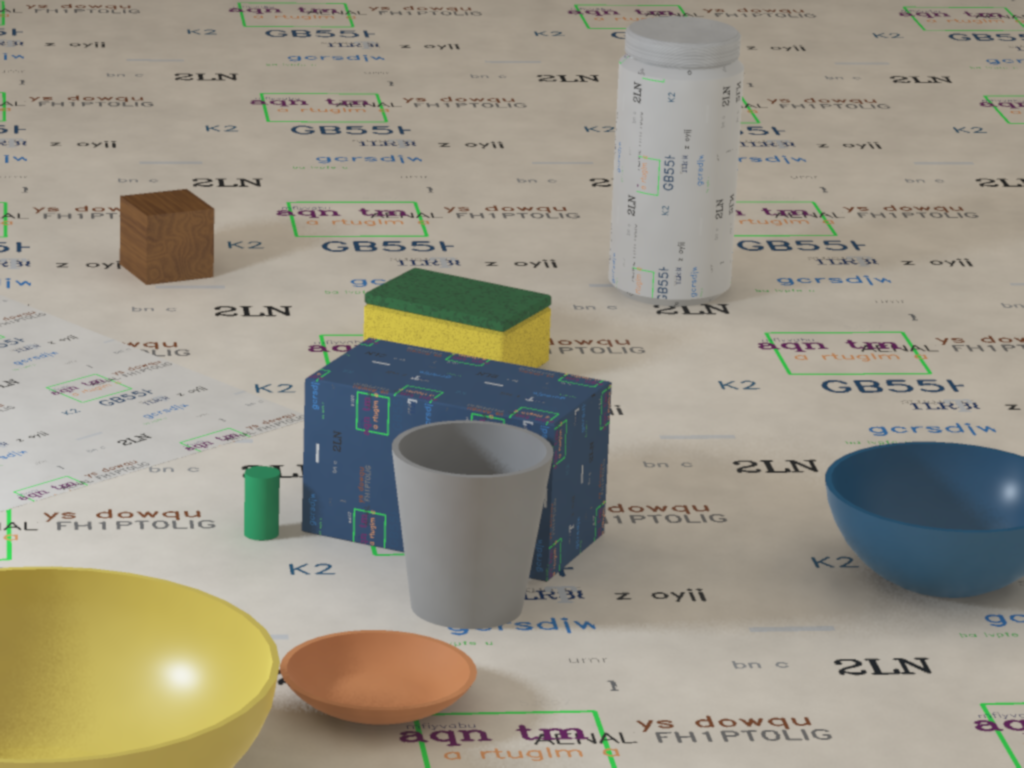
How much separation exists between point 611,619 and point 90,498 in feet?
0.915

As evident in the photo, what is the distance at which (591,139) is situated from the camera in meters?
2.471

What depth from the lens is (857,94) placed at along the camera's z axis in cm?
260.2

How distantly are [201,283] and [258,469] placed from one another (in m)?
0.378

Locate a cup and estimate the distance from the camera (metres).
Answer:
(469,518), 1.684 metres

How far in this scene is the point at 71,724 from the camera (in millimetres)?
1583

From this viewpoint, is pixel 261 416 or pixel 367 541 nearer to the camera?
pixel 367 541

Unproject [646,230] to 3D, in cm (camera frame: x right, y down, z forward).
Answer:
(7.5, -8.6, 213.7)

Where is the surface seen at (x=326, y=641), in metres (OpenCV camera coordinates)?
(-0.080, 0.112, 1.653)

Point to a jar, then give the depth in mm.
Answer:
[676,160], 2119 mm

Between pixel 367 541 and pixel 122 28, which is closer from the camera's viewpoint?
pixel 367 541

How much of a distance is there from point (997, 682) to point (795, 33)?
1.143m

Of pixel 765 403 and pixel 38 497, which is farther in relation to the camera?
pixel 765 403

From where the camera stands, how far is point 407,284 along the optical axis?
204.9cm

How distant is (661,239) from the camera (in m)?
2.136

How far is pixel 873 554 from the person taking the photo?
5.739 ft

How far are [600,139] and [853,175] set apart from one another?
17.0 centimetres

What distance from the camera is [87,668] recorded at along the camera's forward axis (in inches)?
62.89

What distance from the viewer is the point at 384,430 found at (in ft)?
5.828
